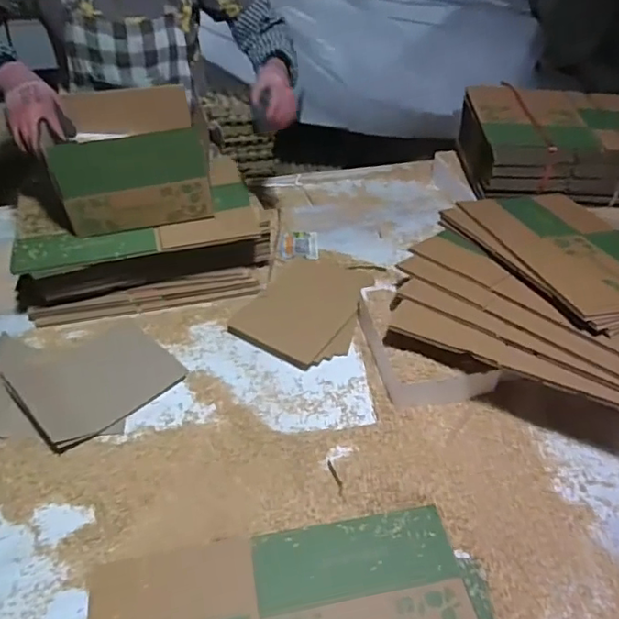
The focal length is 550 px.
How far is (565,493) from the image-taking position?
82.2 cm

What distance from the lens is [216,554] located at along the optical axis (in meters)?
0.677

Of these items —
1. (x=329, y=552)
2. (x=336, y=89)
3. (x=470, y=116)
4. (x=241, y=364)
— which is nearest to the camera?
(x=329, y=552)

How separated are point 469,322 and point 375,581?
42.8 cm

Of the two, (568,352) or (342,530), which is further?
(568,352)

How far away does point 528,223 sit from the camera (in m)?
1.109

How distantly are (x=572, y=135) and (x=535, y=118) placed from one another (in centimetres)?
11.8

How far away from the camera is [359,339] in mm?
1041

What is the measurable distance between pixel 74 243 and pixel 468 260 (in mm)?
706

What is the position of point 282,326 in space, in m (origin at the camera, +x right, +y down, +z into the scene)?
(-0.050, 0.033, 1.047)

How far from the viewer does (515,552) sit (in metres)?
0.746

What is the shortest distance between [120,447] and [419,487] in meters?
0.453

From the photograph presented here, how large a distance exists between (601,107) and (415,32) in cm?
133.4

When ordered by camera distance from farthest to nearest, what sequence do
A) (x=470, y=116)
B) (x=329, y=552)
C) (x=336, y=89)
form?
(x=336, y=89)
(x=470, y=116)
(x=329, y=552)

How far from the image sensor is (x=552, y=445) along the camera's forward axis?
2.902 ft

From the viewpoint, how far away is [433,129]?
2372 mm

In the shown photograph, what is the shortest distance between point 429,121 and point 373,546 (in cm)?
204.1

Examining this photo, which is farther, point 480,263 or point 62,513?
point 480,263

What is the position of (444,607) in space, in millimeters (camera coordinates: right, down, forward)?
(154, 340, 626)

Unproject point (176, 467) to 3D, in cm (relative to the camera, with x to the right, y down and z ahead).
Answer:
(-19.6, 23.3, 82.6)

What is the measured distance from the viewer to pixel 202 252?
3.571 feet

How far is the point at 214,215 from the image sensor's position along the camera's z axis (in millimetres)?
1050

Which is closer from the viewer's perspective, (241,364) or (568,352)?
(568,352)
